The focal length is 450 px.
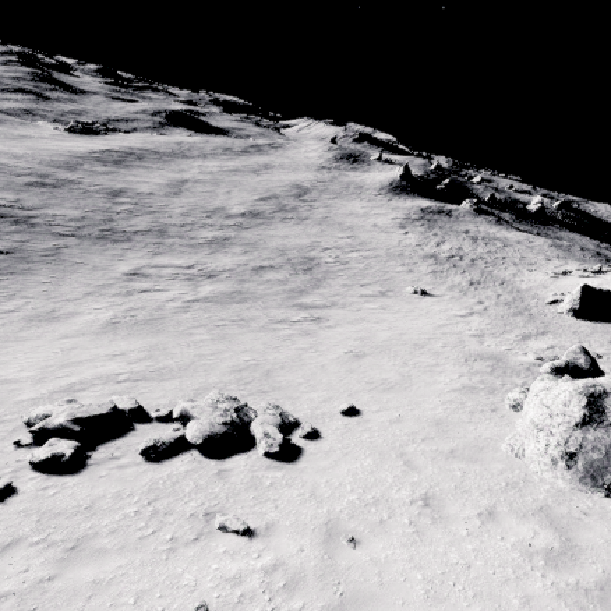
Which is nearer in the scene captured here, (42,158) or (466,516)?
(466,516)

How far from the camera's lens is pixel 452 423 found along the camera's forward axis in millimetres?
12692

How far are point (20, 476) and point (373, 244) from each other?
1637 inches

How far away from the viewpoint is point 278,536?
783 cm

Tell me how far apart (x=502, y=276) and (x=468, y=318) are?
13897 millimetres

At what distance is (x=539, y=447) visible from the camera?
10.4 m

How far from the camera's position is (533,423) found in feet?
36.2

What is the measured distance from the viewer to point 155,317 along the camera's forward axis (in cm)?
2238

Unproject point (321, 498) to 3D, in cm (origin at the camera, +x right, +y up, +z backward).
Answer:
(30, -375, -898)

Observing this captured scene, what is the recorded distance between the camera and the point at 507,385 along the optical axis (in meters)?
16.3

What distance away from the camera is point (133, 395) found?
13392mm

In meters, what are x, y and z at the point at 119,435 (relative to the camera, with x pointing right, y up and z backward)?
(-4.57, -3.16, -11.00)

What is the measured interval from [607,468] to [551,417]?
139cm

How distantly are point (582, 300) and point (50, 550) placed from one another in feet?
102

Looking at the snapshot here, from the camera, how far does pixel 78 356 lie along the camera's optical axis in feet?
54.2

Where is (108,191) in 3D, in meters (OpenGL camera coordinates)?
(-22.82, 13.23, -50.30)

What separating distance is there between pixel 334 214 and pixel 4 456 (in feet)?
171

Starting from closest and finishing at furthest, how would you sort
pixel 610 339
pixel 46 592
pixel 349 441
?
pixel 46 592 → pixel 349 441 → pixel 610 339

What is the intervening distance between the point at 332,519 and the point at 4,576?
204 inches

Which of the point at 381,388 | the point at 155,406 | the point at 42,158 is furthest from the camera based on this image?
the point at 42,158

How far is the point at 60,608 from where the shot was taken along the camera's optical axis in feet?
20.3

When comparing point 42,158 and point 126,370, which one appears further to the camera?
point 42,158

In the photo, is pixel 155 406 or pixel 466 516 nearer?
pixel 466 516
